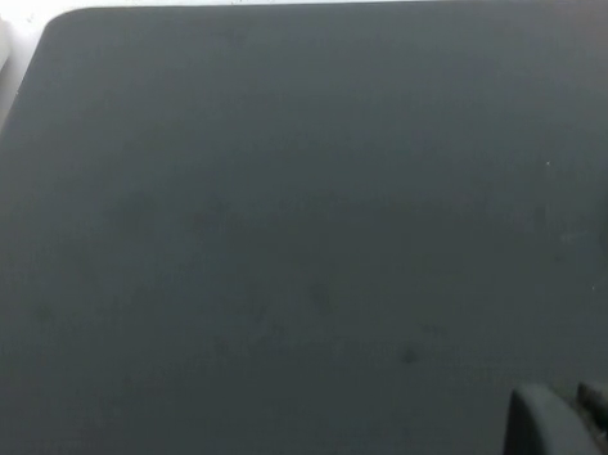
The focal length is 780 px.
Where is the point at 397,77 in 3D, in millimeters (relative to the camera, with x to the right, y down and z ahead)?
(63, -101, 533)

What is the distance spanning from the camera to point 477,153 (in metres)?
0.468

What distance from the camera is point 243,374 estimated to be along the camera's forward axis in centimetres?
34.2

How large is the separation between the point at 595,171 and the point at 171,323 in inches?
10.16

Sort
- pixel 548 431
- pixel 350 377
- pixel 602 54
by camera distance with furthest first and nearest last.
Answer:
pixel 602 54
pixel 350 377
pixel 548 431

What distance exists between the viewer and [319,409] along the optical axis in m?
0.330

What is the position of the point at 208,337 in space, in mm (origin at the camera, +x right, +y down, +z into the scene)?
(-44, 51, 358)

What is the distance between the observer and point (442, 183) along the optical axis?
44.6 centimetres

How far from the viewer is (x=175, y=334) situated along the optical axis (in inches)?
14.15

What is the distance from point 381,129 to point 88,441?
264 mm

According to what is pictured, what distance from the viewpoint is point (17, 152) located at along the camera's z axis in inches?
18.27

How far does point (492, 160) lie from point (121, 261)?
0.728 feet

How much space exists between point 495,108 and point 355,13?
0.503ft

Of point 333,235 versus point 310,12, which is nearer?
point 333,235

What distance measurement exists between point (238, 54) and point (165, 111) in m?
0.084

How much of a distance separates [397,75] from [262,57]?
3.74 inches

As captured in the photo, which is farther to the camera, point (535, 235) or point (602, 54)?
point (602, 54)

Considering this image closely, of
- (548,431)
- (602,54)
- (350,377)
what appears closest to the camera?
(548,431)

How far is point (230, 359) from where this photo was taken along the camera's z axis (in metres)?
0.349

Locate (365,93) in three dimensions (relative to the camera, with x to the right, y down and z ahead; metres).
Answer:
(0.040, -0.088, 0.517)

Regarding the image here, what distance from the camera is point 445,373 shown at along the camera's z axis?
0.346 m

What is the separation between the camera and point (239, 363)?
0.347 metres

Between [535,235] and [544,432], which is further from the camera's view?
[535,235]
